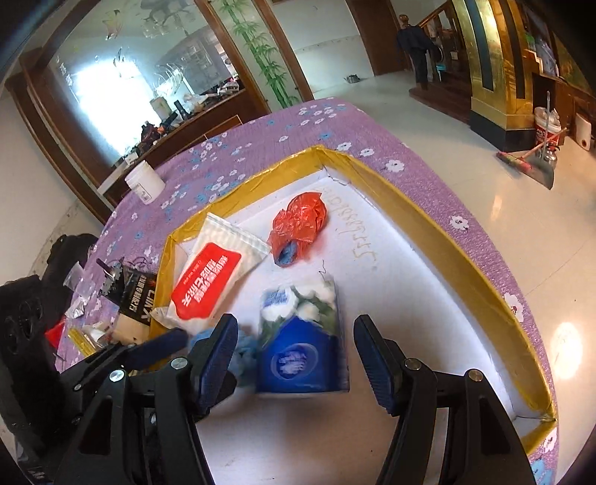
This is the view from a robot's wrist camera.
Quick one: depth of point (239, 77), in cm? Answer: 86.5 centimeters, roughly.
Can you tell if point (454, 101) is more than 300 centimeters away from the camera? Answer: no
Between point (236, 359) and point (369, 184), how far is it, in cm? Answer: ~17.6 centimeters
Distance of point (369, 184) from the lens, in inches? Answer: Around 7.4 inches.
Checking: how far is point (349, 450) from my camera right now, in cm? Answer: Approximately 9.5 centimeters.
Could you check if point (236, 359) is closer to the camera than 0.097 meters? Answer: no
